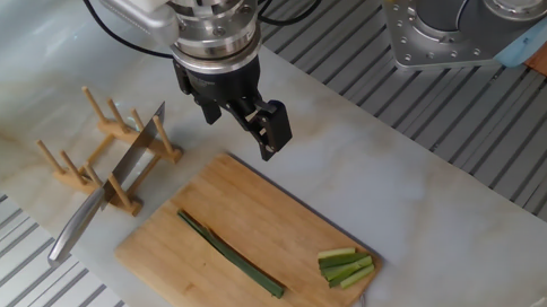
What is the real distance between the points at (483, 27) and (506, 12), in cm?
6.2
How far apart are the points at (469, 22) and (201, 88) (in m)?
0.560
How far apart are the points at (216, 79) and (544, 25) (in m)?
0.581
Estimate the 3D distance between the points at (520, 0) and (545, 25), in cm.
7.1
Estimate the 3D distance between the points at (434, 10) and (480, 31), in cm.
11.0
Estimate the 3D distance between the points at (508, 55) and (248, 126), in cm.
51.5
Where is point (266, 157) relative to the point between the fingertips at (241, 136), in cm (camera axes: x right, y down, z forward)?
3.4, 2.8, -2.6
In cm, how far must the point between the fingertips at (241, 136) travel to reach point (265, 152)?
5.4
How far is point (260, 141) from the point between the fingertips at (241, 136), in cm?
6.7
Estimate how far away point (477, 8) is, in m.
0.886
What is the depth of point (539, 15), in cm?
82.8
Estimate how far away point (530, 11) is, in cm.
82.1
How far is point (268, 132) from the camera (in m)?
0.559
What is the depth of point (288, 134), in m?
0.584
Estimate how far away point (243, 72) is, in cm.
51.4
